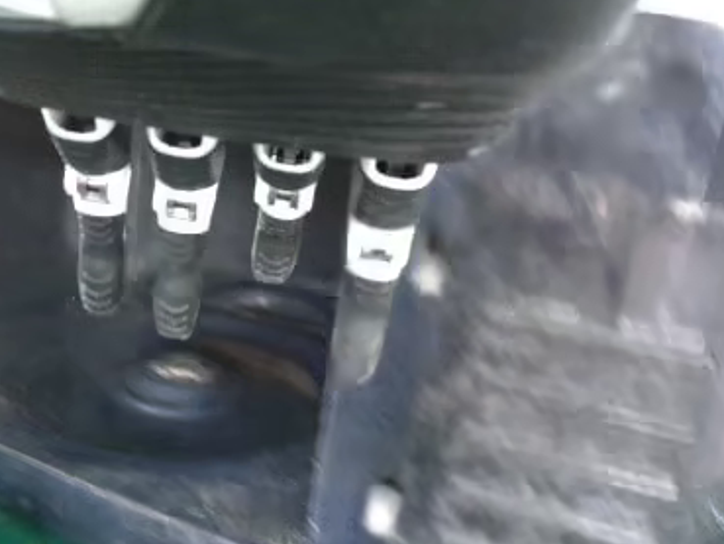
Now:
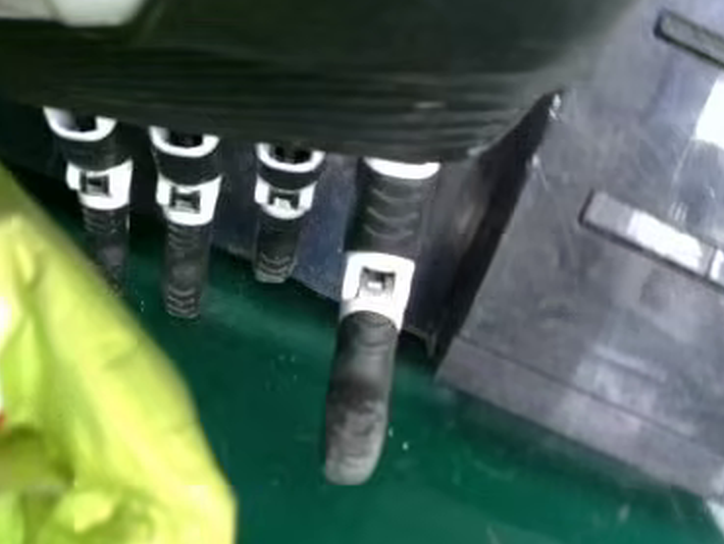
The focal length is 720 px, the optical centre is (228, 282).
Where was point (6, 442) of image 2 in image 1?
out of view
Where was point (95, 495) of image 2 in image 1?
out of view
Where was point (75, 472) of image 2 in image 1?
out of view
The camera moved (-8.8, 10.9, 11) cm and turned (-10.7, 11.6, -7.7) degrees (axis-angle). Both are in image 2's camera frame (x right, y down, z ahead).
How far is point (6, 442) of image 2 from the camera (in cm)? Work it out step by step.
Same point in image 1: out of view, so can't triangulate
Depth by eye ≈ 6.8 cm
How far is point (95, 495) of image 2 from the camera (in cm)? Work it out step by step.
Same point in image 1: out of view, so can't triangulate
Depth by eye ≈ 6.7 cm
